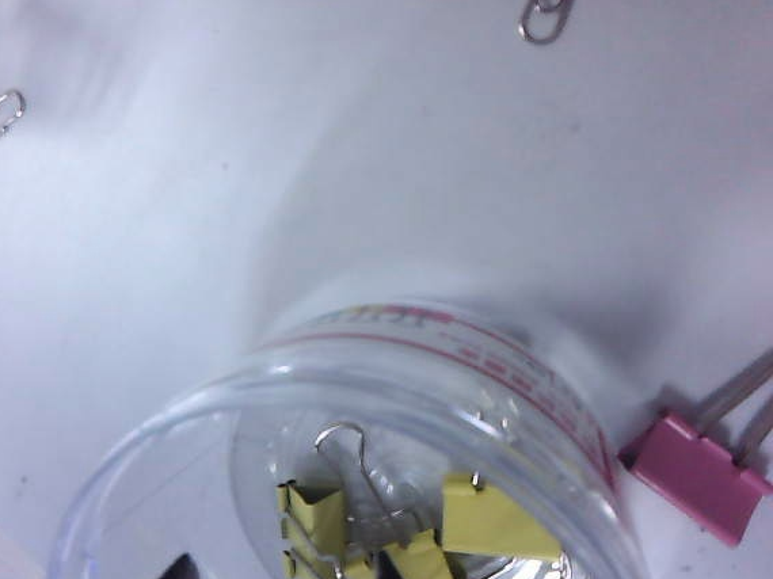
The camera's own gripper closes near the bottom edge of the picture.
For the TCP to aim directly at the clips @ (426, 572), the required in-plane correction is 3 centimetres right and 5 centimetres down.
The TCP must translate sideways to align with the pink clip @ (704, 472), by 8 centimetres right.
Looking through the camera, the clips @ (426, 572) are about 15 centimetres away.
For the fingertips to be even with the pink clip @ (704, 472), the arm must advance 3 centimetres.
